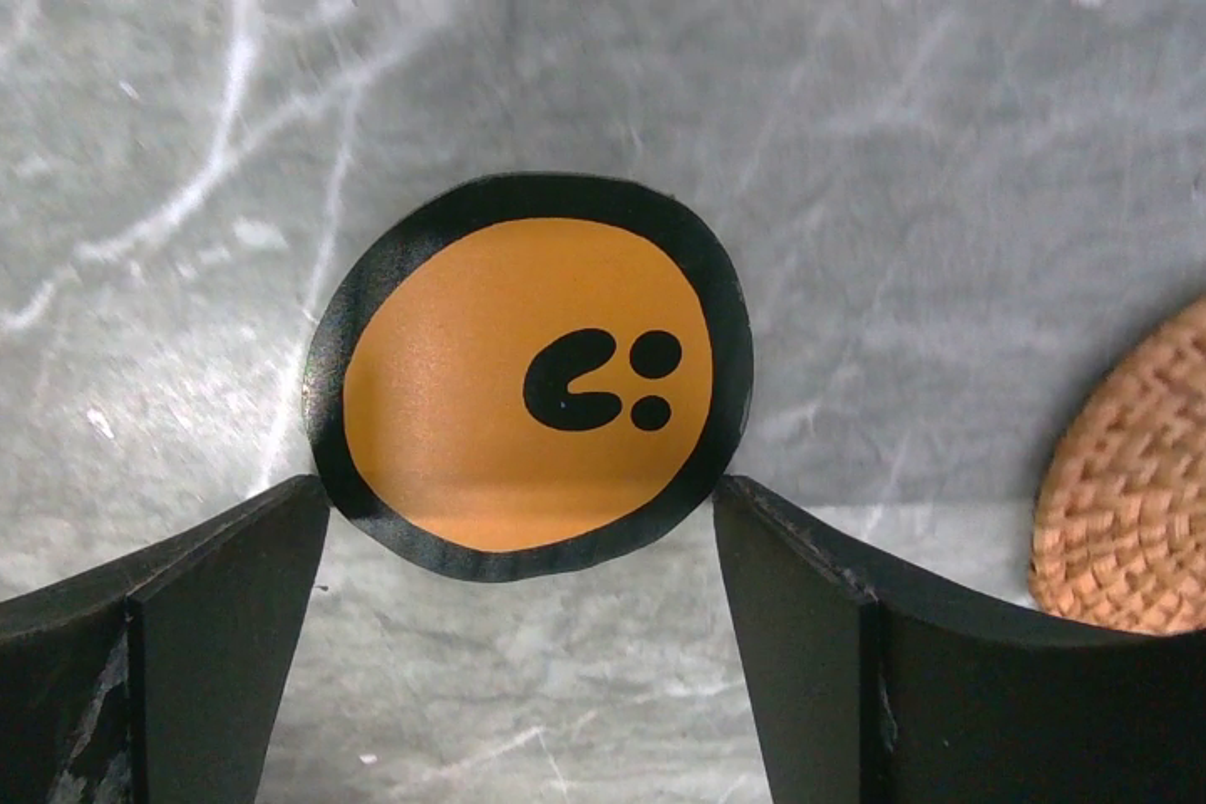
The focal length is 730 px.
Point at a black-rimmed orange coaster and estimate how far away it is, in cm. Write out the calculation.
Position in the image: (530, 364)
Opposite edges: (305, 377), (751, 377)
Apparent size = 751 − 305 = 446 px
True size ≈ 8.6 cm
Distance from the camera = focal length × true size ÷ apparent size = 730 × 8.6 ÷ 446 = 14.1 cm
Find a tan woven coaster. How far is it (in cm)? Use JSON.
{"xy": [1136, 551], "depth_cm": 15.1}
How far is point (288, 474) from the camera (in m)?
0.152
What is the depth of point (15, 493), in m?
0.154
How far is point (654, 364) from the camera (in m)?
0.139
